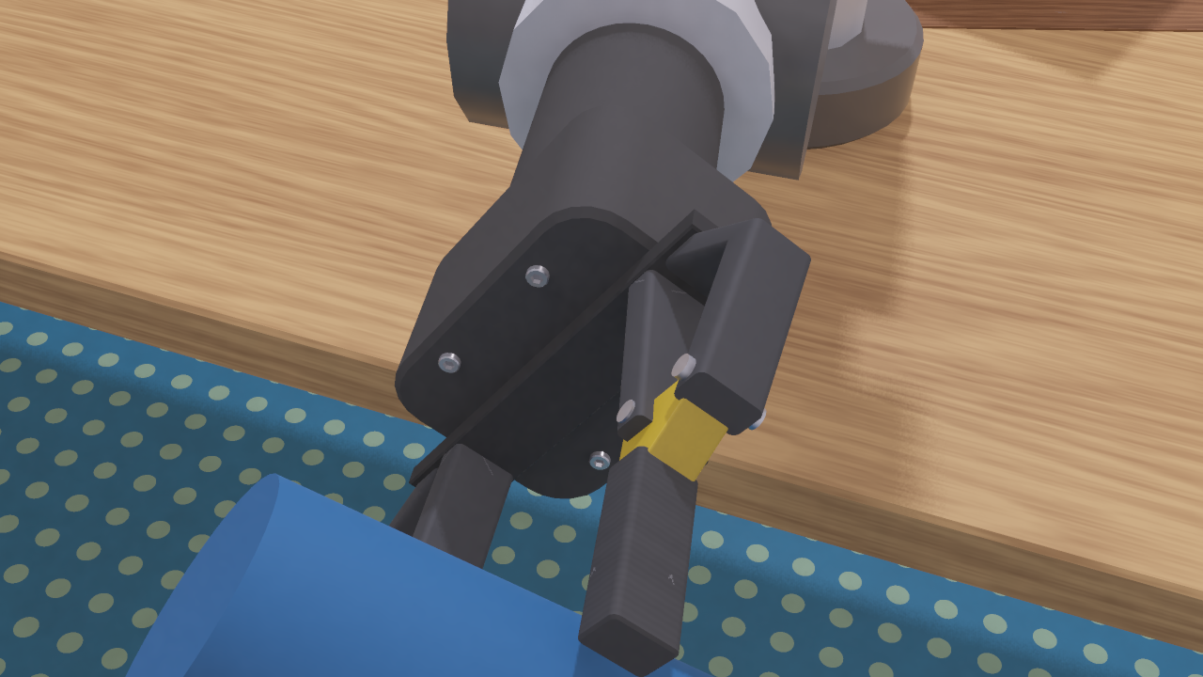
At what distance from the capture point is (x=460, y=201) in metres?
0.545

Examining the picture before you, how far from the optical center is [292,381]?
0.494 m

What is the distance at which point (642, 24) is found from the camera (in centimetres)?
35.5

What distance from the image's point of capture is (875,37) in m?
0.593

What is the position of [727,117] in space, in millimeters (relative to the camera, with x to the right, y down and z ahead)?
(37, -64, 374)

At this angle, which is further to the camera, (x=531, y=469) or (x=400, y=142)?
(x=400, y=142)

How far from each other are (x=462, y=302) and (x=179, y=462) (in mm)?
1484

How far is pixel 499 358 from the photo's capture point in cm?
28.6

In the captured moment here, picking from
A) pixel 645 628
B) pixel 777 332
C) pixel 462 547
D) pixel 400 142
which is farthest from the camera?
pixel 400 142

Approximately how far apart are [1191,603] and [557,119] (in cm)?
25.9

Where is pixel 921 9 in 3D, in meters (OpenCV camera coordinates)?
(0.171, -0.176, 0.689)

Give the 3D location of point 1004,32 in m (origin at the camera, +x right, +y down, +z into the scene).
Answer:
(0.212, -0.161, 0.678)

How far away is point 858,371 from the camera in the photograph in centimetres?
47.9

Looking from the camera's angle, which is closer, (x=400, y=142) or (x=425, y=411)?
(x=425, y=411)

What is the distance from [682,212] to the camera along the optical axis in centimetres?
27.5

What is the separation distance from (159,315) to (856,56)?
31.9 centimetres

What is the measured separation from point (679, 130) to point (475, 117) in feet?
0.414

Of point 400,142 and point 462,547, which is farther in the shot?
point 400,142

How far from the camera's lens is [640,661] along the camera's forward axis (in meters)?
0.195

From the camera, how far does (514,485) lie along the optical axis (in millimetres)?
1658

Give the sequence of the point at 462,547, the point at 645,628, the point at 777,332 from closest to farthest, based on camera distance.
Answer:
the point at 645,628, the point at 777,332, the point at 462,547

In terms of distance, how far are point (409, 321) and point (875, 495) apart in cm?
18.4

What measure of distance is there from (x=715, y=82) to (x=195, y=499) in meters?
1.395
